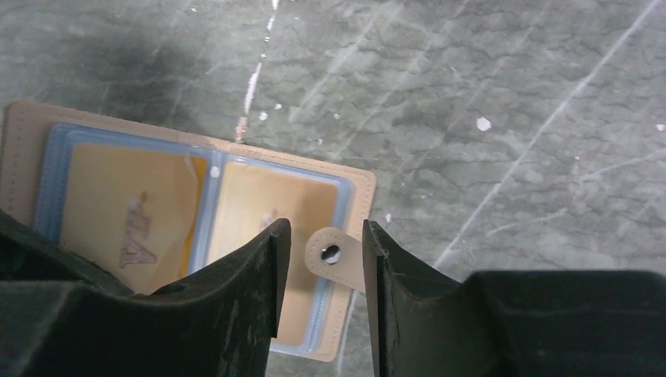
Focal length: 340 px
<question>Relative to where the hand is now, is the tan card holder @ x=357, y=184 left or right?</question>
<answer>Pretty sure it's right.</answer>
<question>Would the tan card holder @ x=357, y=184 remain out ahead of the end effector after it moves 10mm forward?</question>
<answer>Yes</answer>
